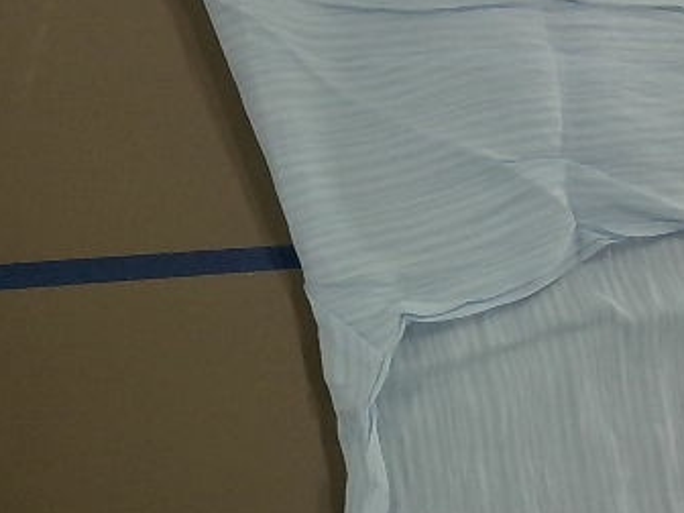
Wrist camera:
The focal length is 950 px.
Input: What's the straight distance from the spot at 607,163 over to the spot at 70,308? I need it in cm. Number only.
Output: 23.2
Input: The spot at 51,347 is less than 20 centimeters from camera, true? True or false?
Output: False
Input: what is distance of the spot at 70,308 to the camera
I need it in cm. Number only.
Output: 34.5
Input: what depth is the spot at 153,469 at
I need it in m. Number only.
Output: 0.336
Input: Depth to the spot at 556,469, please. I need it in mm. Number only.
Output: 370
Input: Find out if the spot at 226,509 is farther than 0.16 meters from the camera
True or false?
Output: True
